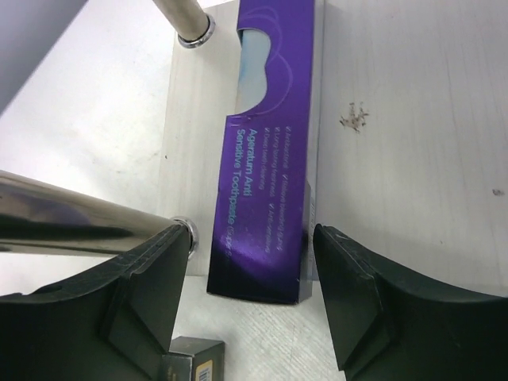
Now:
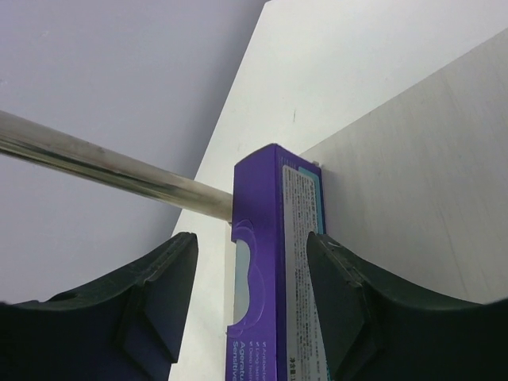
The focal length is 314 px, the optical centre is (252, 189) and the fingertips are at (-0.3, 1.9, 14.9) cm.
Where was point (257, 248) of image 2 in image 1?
[283, 38]
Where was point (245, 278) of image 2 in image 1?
[260, 68]
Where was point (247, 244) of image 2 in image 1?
[265, 34]
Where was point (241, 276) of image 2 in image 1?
[253, 67]
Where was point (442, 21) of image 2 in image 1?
out of view
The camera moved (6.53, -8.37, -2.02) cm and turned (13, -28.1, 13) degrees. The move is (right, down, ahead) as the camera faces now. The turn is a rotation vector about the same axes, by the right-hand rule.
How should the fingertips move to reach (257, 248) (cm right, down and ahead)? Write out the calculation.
In image 1: (283, 38)
Lens distortion: small
With the camera's turn undone = (283, 38) rotated by (-13, 28.1, -13) degrees = (417, 81)
Disparity in y = 81 − 248 = -167 px
Pixels from centre = 81 − 189 = -108 px
Depth = (focal length × move down − pixels from centre × move ahead) ÷ disparity = (314 × (-8.37) − (-108) × (-2.02)) ÷ (-167) = (-2628.18 − 218.16) ÷ (-167) = -2846.34 ÷ (-167) = 17.0 cm
Right of the camera = (x − centre x) × depth ÷ focal length = (257 − 252) × 17.0 ÷ 314 = 0.3 cm
Down from the camera = (y − centre y) × depth ÷ focal length = (248 − 189) × 17.0 ÷ 314 = 3.2 cm
From the fingertips = (right, down, depth) − fingertips = (0.3, 3.2, 17.0) − (-0.3, 1.9, 14.9) = (0.6, 1.3, 2.1) cm
If I closed now, would that point be between the fingertips? no
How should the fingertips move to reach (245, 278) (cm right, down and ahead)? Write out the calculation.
In image 1: (260, 68)
Lens distortion: small
With the camera's turn undone = (260, 68) rotated by (-13, 28.1, -13) degrees = (400, 119)
Disparity in y = 119 − 278 = -159 px
Pixels from centre = 119 − 189 = -70 px
Depth = (focal length × move down − pixels from centre × move ahead) ÷ disparity = (314 × (-8.37) − (-70) × (-2.02)) ÷ (-159) = (-2628.18 − 141.4) ÷ (-159) = -2769.58 ÷ (-159) = 17.4 cm
Right of the camera = (x − centre x) × depth ÷ focal length = (245 − 252) × 17.4 ÷ 314 = -0.4 cm
Down from the camera = (y − centre y) × depth ÷ focal length = (278 − 189) × 17.4 ÷ 314 = 4.9 cm
From the fingertips = (right, down, depth) − fingertips = (-0.4, 4.9, 17.4) − (-0.3, 1.9, 14.9) = (-0.1, 3.0, 2.5) cm
If I closed now, would that point be between the fingertips? no
